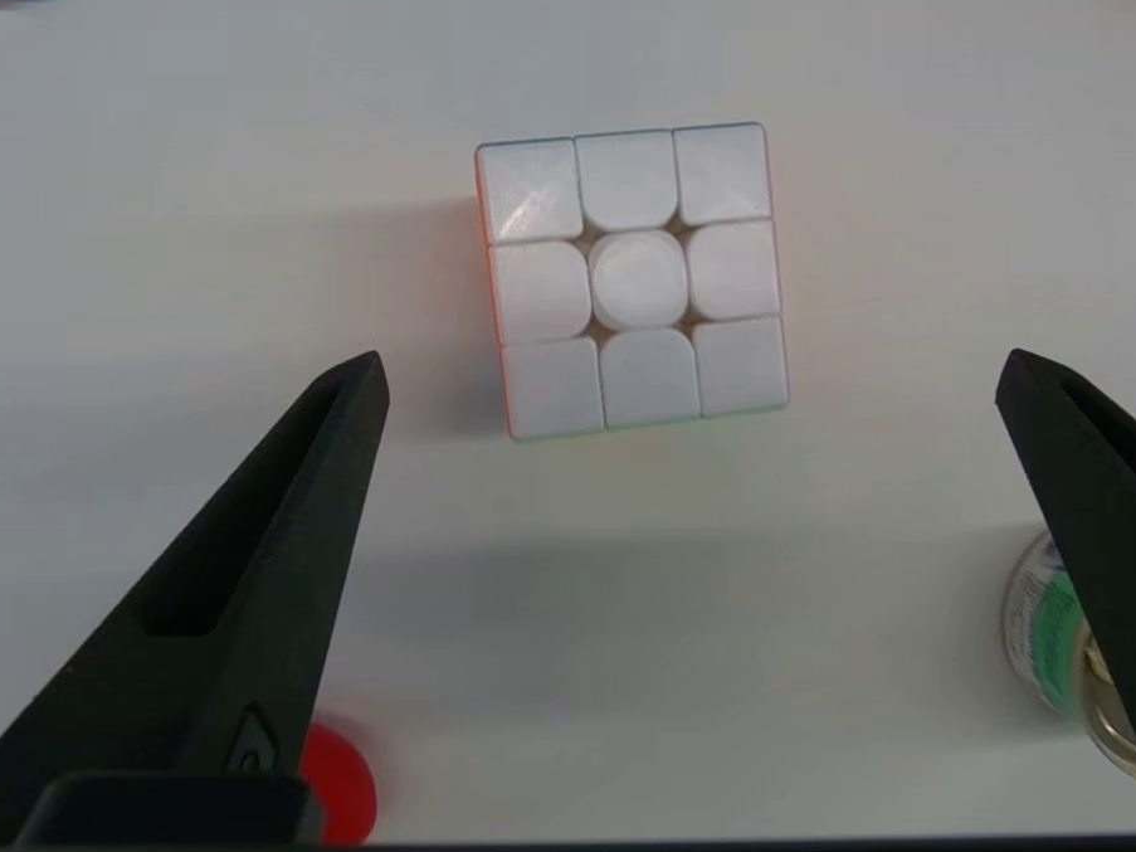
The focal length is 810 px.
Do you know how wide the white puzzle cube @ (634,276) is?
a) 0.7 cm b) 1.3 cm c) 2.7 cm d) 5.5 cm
d
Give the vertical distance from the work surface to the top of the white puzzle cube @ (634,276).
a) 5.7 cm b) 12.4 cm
a
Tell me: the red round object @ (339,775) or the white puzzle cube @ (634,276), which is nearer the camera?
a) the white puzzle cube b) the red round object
a
